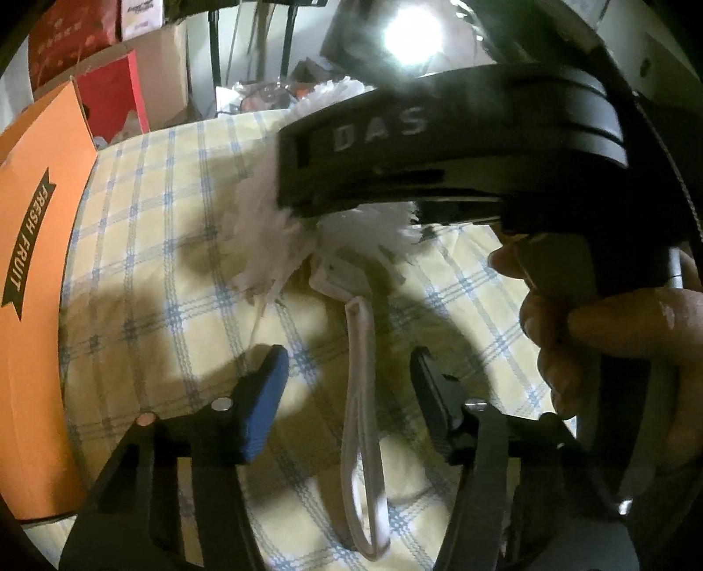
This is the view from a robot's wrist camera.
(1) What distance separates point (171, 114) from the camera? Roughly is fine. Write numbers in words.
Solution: four hundred thirty-eight millimetres
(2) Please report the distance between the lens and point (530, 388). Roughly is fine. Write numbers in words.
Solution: one hundred forty-one millimetres
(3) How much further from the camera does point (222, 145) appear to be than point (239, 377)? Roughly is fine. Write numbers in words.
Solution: seventy-seven millimetres
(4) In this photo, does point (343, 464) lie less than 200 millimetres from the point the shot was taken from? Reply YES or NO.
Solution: YES
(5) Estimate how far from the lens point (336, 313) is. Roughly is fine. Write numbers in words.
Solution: one hundred forty-two millimetres
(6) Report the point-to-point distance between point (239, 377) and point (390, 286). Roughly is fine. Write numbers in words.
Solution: ninety-seven millimetres
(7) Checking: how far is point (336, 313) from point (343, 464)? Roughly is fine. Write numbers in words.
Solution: seventy-six millimetres
